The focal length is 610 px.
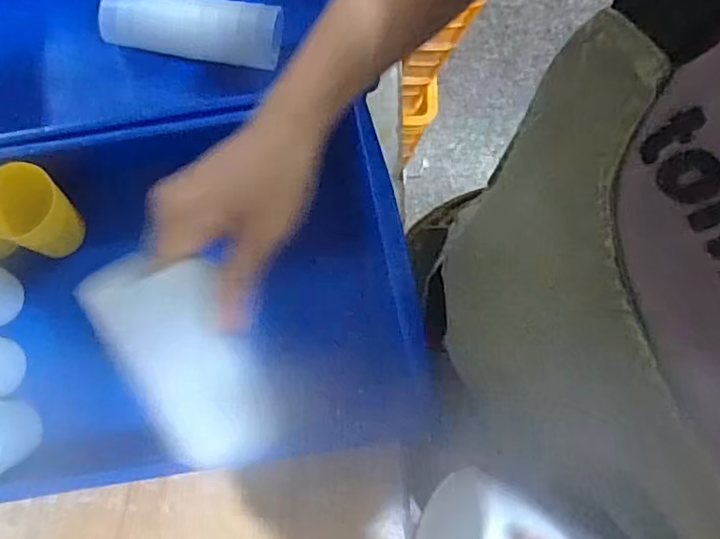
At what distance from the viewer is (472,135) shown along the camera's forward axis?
141.5cm

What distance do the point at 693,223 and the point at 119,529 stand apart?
0.476 meters

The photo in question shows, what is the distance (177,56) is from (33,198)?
213 millimetres

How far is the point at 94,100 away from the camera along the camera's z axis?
0.566 m

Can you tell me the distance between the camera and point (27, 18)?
549mm

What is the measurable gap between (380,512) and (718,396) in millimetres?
361

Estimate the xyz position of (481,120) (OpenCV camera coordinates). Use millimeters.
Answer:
(269, -351, 1429)

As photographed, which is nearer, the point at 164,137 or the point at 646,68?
the point at 646,68

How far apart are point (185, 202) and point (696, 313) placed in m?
0.214

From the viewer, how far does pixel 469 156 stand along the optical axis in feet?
4.622

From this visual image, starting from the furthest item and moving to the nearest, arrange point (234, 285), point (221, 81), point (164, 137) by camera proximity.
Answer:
point (221, 81) → point (164, 137) → point (234, 285)

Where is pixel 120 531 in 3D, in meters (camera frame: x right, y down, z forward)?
(-0.200, 0.213, 0.505)

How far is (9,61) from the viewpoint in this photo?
533 mm

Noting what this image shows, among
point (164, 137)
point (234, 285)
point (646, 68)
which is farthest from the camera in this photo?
point (164, 137)

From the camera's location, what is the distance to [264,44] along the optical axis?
1.869 ft

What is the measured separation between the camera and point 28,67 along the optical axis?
0.543 meters

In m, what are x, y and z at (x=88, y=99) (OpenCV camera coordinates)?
(-0.275, -0.173, 0.564)

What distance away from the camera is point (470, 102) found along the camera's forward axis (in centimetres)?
143.8

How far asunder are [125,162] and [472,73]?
1121 millimetres

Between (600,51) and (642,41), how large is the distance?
1.6 cm

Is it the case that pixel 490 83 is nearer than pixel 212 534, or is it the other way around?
pixel 212 534

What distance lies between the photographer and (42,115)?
0.538 meters

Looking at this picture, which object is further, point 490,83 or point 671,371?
point 490,83
